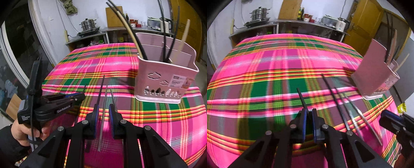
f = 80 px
- Tell me how far into the scene the point at (263, 119) sits, measured from the camera. (in millimeters) Answer in a sentence.
- The camera sees the point at (263, 119) at a depth of 105 millimetres.
- Could you estimate how far the black chopstick at (302, 97) is from the camera? (in millimeters) Tell me briefly.
- The depth of the black chopstick at (302, 97) is 143 millimetres.
- Give me the depth of the plaid tablecloth at (265, 64). (in millimeters) Answer in a sentence.
- In camera coordinates, the plaid tablecloth at (265, 64) has a depth of 171 millimetres.
- What distance is there between the plaid tablecloth at (265, 64) and the black chopstick at (302, 97)? (in millimeters) Answer in a sentence.
- The distance separating the plaid tablecloth at (265, 64) and the black chopstick at (302, 97) is roughly 128 millimetres.
- Please tell me whether the point at (335, 75) or the point at (361, 44) is farther from the camera. Answer in a sentence.
- For the point at (335, 75) versus the point at (361, 44), the deeper object is the point at (361, 44).
- Would you say the point at (340, 109) sits under 60 millimetres away from the camera? Write 1 for yes and 0 for no.
- 0
- Checking: how far is the point at (326, 53) from my camera right now? (in millimeters) Answer in a sentence.
- The estimated depth of the point at (326, 53) from the camera is 264 millimetres.
